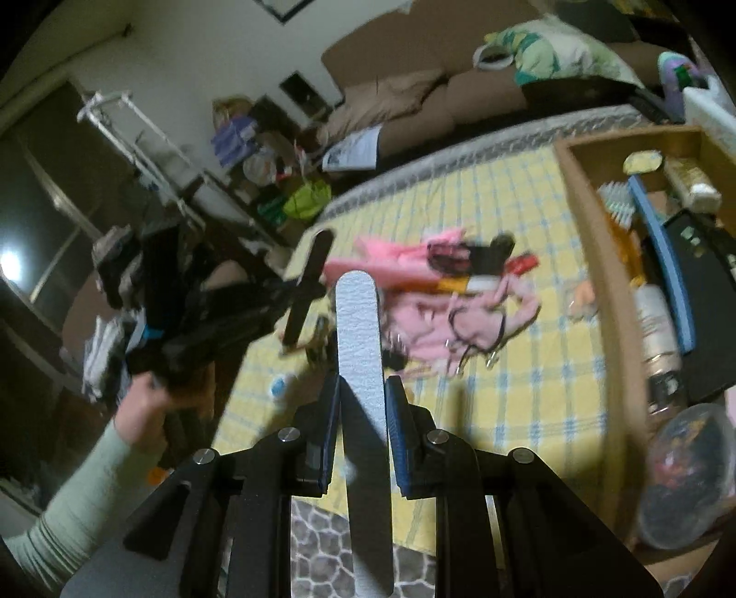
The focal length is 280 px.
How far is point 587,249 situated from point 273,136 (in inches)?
74.07

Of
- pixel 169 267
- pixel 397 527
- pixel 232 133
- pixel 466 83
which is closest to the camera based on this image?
pixel 169 267

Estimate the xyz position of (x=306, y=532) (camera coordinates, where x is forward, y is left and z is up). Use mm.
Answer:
(222, 57, -238)

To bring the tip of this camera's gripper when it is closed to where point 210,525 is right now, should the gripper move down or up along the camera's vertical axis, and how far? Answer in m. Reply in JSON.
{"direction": "down", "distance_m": 0.017}

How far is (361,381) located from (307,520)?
234 mm

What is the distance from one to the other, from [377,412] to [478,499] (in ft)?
0.204

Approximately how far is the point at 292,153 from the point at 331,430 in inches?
76.67

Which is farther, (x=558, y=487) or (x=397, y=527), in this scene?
(x=397, y=527)

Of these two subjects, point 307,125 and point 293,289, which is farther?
point 307,125

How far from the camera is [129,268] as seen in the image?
85.5 centimetres

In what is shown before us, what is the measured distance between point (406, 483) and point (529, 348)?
0.203 meters

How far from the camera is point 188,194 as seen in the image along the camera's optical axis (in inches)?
44.67

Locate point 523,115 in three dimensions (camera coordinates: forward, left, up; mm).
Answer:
(679, -546, 638)

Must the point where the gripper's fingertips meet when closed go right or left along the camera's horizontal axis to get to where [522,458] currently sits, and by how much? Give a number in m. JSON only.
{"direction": "right", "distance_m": 0.045}

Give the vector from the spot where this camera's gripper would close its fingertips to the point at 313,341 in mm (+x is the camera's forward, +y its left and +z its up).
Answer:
(242, 65, -11)

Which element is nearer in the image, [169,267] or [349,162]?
[169,267]

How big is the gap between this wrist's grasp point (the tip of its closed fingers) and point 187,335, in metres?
0.129

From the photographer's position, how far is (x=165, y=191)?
1.016 m

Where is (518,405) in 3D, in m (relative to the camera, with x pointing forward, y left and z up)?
(0.195, -0.127, -0.081)

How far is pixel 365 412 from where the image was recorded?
11.0 centimetres

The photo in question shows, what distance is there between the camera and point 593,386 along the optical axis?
6.29 inches

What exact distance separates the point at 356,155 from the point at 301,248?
621mm

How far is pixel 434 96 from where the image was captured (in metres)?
0.886

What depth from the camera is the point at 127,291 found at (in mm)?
832

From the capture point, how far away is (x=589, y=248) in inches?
7.12

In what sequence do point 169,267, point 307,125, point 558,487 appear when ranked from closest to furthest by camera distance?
1. point 558,487
2. point 169,267
3. point 307,125

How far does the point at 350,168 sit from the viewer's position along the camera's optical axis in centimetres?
107.5
